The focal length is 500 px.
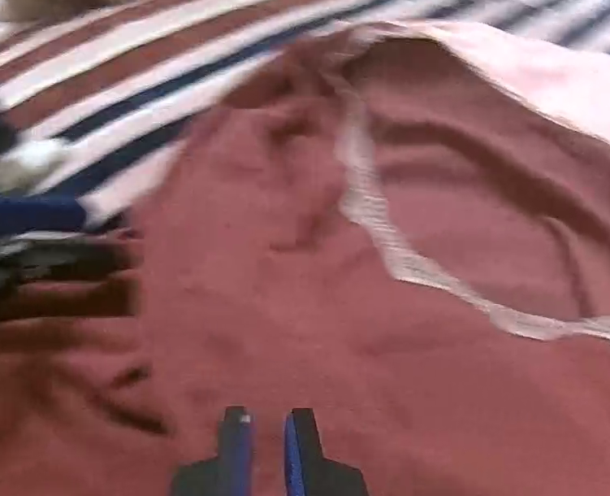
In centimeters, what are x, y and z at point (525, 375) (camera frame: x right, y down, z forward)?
(8.5, 4.6, 17.4)

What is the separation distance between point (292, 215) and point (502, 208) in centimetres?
11.4

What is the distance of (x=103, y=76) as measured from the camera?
423 mm

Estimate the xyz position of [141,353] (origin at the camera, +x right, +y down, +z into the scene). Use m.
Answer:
(-0.058, 0.037, 0.168)

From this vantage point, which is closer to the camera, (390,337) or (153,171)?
(390,337)

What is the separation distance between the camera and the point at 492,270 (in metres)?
0.219

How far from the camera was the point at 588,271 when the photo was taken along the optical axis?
213 mm

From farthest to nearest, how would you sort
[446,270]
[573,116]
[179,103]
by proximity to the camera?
[179,103]
[573,116]
[446,270]

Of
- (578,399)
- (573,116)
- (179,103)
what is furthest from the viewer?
(179,103)

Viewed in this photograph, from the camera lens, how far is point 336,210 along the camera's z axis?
0.768 feet

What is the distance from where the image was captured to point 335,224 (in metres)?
0.226

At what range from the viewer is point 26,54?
0.505 metres

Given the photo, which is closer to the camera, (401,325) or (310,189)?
(401,325)

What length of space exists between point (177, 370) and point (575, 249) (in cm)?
19.4

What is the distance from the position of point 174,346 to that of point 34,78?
1.365 ft

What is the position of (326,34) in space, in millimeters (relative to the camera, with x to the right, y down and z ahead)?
(17, -142, 311)

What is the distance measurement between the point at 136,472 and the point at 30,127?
1.077ft

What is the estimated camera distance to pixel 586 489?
5.18 inches

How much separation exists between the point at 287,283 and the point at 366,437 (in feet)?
0.233

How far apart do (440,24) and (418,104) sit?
11.3 cm

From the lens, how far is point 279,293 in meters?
0.193

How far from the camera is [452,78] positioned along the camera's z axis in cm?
28.7

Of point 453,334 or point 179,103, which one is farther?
point 179,103
